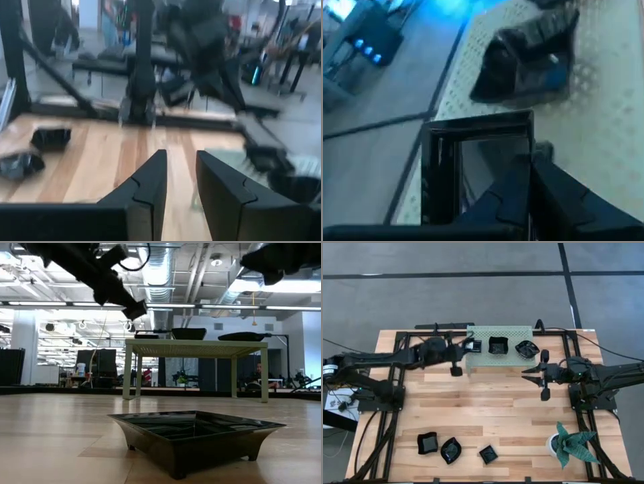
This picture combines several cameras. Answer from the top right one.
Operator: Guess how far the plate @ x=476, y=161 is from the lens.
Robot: It's about 120 millimeters away.
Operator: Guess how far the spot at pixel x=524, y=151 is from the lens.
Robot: It's about 111 millimeters away.
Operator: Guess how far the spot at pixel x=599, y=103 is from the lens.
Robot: It's about 205 millimeters away.
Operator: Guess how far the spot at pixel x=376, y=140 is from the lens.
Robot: It's about 2488 millimeters away.
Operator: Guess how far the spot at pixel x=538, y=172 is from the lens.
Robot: It's about 87 millimeters away.
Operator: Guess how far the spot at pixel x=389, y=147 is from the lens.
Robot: It's about 2313 millimeters away.
